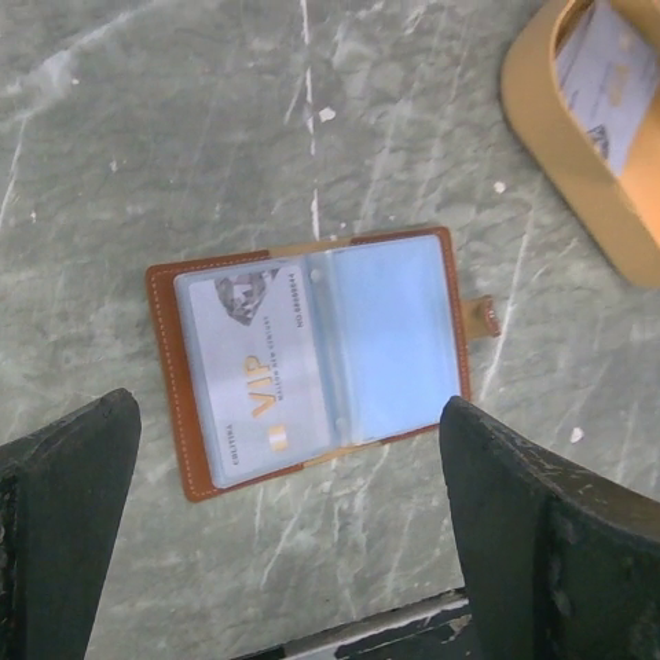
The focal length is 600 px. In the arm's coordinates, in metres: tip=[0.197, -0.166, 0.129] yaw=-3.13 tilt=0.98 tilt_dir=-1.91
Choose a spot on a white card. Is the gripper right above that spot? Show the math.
White card: at (615, 69)
Going straight down, the gripper lands at: (173, 376)
Error right in the picture ≈ 0.238 m
Error up in the picture ≈ 0.169 m
Picture right, in the arm's axes = (cos(yaw), sin(yaw)) = (cos(-3.13), sin(-3.13)) = (-1.000, -0.012)
Picture up, in the arm's axes = (-sin(yaw), cos(yaw)) = (0.012, -1.000)
Move = error right × picture right + error up × picture up = 0.238 × (-1.000, -0.012) + 0.169 × (0.012, -1.000) = (-0.236, -0.172) m
Target = tip + move = (0.197, -0.166) + (-0.236, -0.172) = (-0.039, -0.338) m
Length of the move = √((-0.236)² + (-0.172)²) = 0.292 m
Lined up (within 0.02 m)? 0.292 ≥ 0.02, so no
